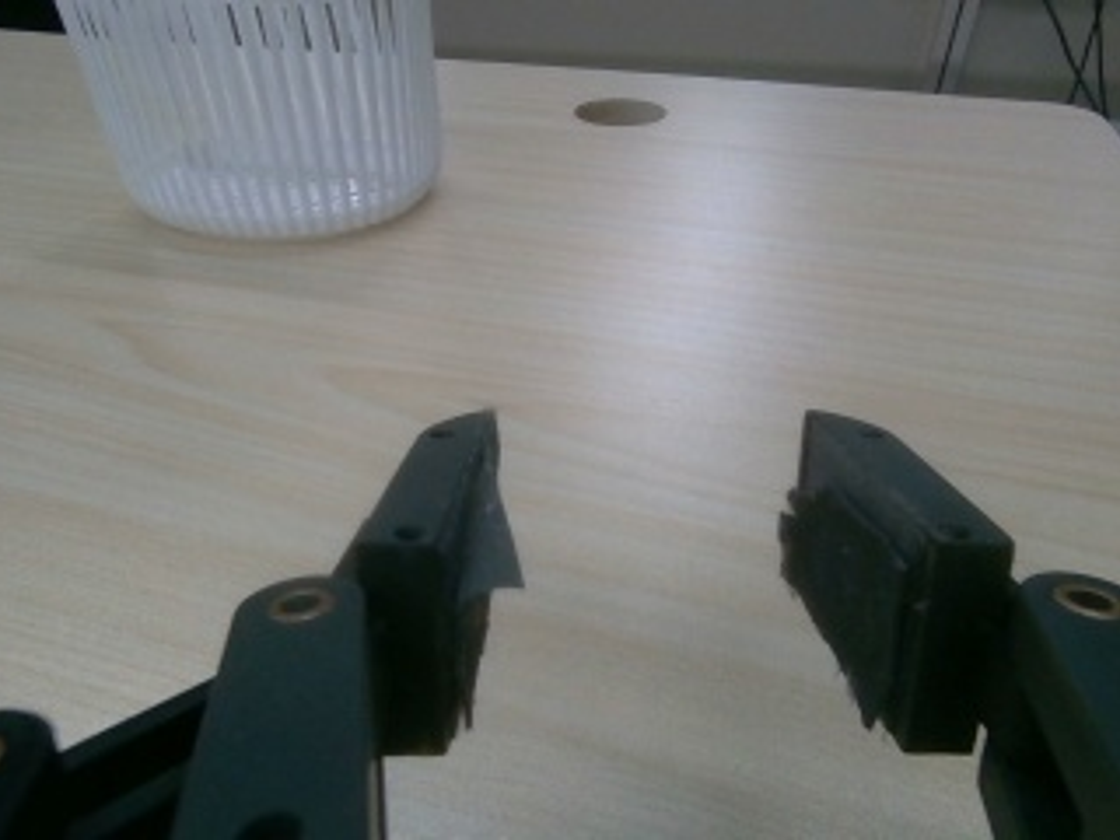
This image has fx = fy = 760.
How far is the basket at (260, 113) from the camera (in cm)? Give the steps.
Actual span ≈ 12.4 cm
Edges: (103, 119), (439, 119)
Apparent span = 439 - 103 = 336 px
Distance from the camera = focal length · actual span / apparent span = 760 · 12.4 / 336 = 28.0 cm
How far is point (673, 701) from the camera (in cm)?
14.2
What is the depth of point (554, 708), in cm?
14.1
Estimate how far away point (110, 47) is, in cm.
26.5
